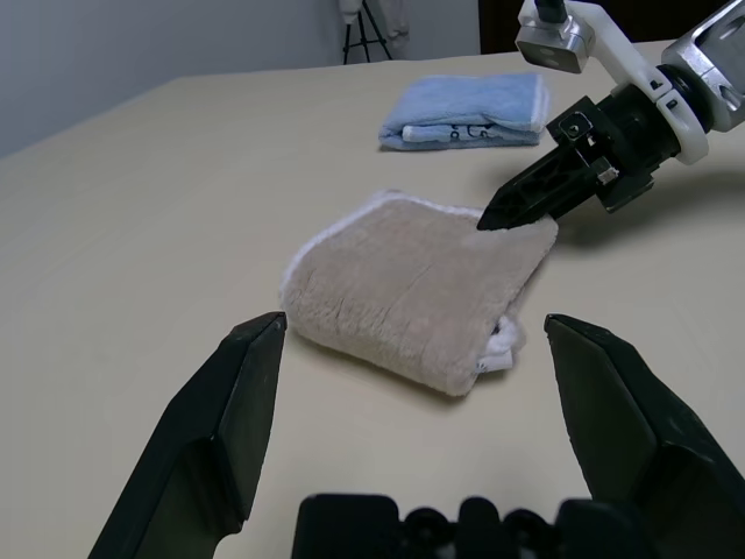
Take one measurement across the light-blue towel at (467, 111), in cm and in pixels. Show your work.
Physical size: about 15.7 cm
Edges: (391, 113), (548, 109)
Apparent size = sqrt((548 - 391)^2 + (113 - 109)^2) = 157 px
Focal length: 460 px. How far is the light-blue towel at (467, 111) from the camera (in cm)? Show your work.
Depth = focal length * physical size / apparent size = 460 * 15.7 / 157 = 46.0 cm
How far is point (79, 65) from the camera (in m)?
0.985
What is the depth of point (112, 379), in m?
0.295
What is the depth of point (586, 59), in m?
0.282
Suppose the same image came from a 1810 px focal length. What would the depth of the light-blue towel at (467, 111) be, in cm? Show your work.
Depth = focal length * physical size / apparent size = 1810 * 15.7 / 157 = 181.0 cm
